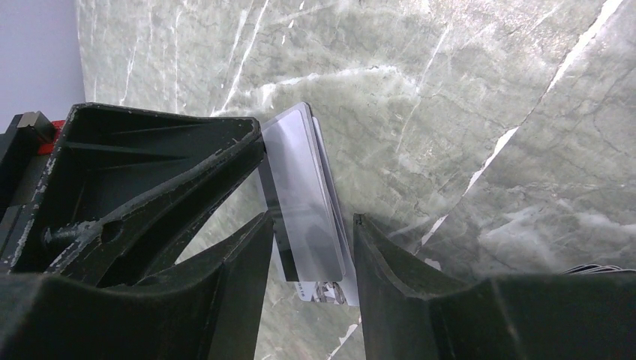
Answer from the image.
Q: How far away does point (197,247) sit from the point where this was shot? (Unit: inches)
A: Roughly 12.1 in from the viewpoint.
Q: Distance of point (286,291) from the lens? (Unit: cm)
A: Point (286,291) sits about 21.4 cm away.
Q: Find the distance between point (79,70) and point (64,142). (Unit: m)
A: The distance is about 0.465 m.
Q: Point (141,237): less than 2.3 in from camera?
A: no
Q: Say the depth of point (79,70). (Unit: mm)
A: Roughly 486 mm from the viewpoint.
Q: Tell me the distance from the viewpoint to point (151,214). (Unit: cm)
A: Somewhere near 13.1 cm.
